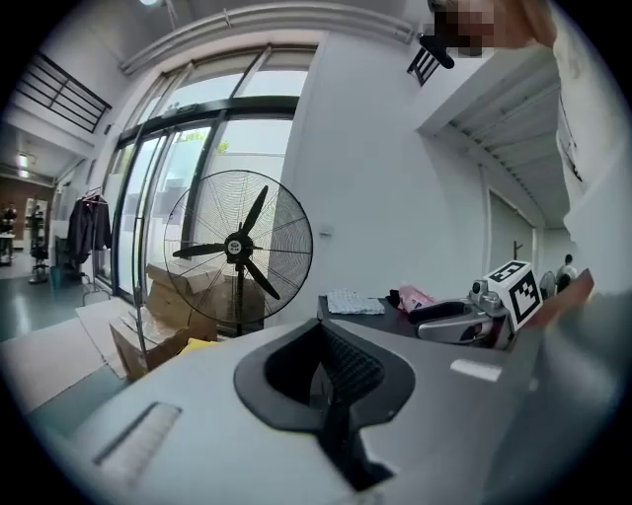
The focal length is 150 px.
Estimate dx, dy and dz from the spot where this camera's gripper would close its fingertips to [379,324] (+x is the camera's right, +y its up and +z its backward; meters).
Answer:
(0.207, -0.223, -0.371)

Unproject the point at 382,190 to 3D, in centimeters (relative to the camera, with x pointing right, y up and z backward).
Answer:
(48.5, 44.9, -106.1)

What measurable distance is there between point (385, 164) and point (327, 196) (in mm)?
576

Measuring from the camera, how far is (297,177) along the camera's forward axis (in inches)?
39.61

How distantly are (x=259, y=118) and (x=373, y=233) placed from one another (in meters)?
1.70

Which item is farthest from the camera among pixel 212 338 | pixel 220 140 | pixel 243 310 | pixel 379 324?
pixel 220 140

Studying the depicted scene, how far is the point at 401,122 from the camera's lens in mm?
1061

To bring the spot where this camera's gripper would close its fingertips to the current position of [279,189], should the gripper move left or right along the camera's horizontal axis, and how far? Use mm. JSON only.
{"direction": "left", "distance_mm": 215}

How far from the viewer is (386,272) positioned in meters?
1.08

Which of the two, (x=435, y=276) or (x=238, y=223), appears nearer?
(x=238, y=223)

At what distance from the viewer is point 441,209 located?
111.8 centimetres

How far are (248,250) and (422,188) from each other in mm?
1405

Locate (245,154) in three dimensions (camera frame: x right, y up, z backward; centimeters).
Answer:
(-74.9, 95.0, -125.7)

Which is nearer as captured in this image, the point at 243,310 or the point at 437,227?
the point at 243,310

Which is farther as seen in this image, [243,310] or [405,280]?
[405,280]

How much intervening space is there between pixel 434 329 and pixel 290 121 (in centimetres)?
189.0

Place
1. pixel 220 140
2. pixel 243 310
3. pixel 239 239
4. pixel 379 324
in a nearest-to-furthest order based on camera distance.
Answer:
1. pixel 379 324
2. pixel 239 239
3. pixel 243 310
4. pixel 220 140

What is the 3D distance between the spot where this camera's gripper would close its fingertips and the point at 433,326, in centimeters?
15.1

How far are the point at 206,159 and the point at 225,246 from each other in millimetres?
1295

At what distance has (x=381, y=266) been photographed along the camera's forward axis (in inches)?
42.20

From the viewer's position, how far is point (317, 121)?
39.59 inches

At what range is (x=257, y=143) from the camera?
126.3 centimetres

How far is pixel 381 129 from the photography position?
41.23 inches

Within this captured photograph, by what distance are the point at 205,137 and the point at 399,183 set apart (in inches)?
82.25

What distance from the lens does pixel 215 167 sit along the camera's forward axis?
1241 millimetres

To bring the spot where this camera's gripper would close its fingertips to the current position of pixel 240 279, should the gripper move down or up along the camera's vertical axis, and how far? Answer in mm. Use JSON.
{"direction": "down", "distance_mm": 121}

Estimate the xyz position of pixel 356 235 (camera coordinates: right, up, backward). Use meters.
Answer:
(0.267, 0.097, -1.052)
